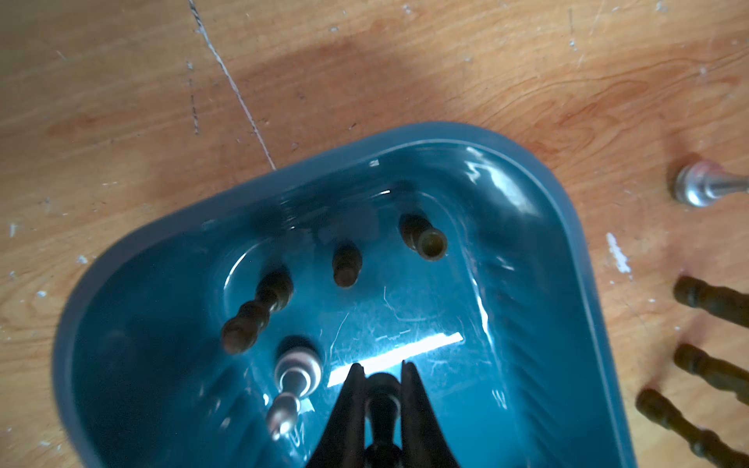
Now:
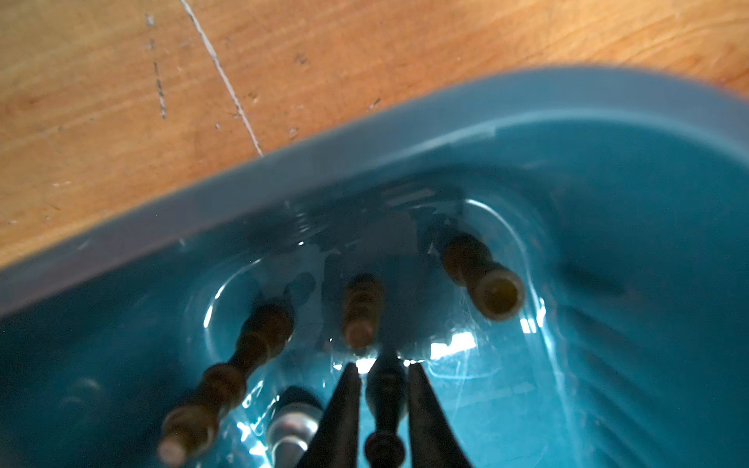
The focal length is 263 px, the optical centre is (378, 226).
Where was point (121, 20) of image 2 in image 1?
[167, 64]
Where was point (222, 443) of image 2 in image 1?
[240, 380]
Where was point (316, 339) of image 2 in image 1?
[310, 297]
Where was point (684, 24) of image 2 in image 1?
[543, 81]
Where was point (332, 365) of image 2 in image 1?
[324, 315]
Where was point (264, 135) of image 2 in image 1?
[273, 147]
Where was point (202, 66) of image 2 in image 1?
[227, 98]
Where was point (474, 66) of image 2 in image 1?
[417, 103]
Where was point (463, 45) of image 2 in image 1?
[409, 90]
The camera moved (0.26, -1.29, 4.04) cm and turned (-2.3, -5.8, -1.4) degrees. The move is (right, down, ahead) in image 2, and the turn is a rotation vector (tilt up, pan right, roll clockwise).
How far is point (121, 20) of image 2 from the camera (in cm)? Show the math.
In image 1: (167, 64)
Lens distortion: small, but non-square pixels can throw off triangulation
Depth ≈ 8.8 cm
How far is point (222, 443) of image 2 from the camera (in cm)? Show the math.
In image 1: (240, 380)
Lens distortion: small, but non-square pixels can throw off triangulation
Depth ≈ 10.3 cm
